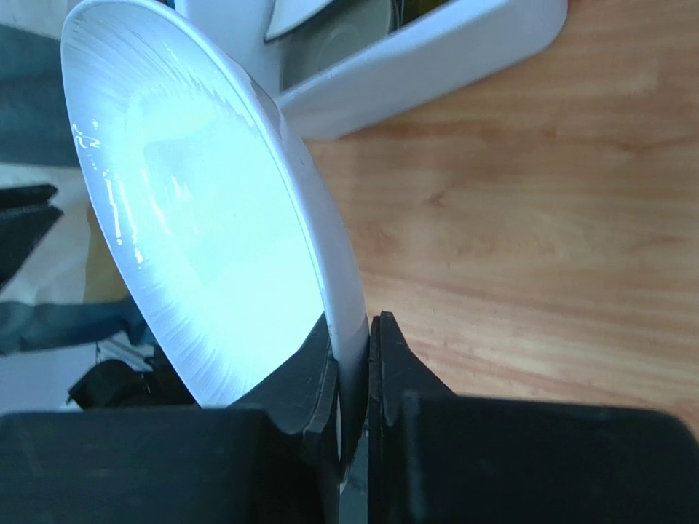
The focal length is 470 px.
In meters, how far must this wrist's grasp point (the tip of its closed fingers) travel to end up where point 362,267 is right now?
0.335

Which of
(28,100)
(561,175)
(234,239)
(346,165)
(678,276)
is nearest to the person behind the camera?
(234,239)

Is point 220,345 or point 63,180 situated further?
point 63,180

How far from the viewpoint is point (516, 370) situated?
389 millimetres

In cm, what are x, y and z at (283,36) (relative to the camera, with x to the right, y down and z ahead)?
(-6.4, -22.1, 45.8)

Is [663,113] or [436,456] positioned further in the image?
[663,113]

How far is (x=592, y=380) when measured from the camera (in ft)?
1.157

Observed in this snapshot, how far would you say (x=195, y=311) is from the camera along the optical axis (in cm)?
24.6

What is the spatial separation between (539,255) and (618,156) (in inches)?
3.59

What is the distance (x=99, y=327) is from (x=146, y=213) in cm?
53.3

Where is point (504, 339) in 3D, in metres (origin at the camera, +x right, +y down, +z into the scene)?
(0.131, 0.065, 0.395)

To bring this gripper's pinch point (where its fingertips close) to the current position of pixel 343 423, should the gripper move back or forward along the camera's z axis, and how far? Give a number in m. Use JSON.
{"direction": "back", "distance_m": 0.046}

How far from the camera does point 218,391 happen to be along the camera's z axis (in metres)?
0.233

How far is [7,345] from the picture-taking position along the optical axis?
2.075 ft

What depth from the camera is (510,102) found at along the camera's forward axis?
384mm

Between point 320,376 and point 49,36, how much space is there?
25.93 inches

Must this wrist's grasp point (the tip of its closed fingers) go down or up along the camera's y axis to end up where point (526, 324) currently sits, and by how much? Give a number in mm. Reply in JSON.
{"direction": "down", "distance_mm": 34}

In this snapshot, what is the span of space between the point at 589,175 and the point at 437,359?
0.203 meters

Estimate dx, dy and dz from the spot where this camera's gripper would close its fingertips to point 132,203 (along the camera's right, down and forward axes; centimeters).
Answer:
(-12.4, -5.0, 11.7)

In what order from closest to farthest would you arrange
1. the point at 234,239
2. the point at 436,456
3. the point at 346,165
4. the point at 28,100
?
1. the point at 436,456
2. the point at 234,239
3. the point at 346,165
4. the point at 28,100

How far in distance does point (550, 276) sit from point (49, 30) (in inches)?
24.57

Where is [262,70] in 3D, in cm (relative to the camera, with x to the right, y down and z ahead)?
(-8.6, -19.0, 46.3)

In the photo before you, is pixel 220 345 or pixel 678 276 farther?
pixel 678 276

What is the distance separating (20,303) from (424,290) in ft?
1.720

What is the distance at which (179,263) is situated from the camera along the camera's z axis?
0.252 m

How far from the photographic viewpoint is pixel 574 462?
0.102 ft

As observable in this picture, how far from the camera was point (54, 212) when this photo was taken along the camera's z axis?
388 mm
